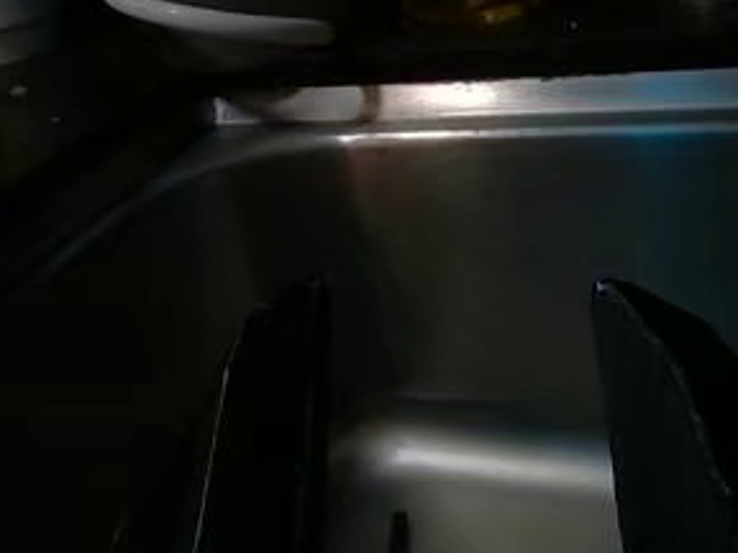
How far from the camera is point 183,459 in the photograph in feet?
0.265

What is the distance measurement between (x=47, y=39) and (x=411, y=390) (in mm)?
321

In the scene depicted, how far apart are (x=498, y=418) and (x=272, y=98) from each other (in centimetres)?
20.4

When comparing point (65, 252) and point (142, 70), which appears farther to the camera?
point (142, 70)

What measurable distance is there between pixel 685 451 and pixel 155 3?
460 millimetres

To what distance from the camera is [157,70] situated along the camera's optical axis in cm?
56.0

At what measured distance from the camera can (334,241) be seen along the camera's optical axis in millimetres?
518

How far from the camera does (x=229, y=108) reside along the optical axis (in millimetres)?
542

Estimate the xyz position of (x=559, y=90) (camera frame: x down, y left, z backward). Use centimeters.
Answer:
(-8.6, -8.8, -46.7)

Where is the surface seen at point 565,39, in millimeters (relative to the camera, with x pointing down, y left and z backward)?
(-112, -92, -476)

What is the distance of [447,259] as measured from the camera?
0.509 meters

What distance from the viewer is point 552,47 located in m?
0.476

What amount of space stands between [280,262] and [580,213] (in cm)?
14.8

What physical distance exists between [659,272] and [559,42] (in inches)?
4.58

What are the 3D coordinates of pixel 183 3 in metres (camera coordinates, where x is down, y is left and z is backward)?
(-0.140, 0.095, -0.517)

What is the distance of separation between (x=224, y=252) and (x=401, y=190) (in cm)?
9.1

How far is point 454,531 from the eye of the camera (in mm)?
533

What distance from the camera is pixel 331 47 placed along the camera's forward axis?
52.6cm

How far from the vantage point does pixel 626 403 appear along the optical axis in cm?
10.2
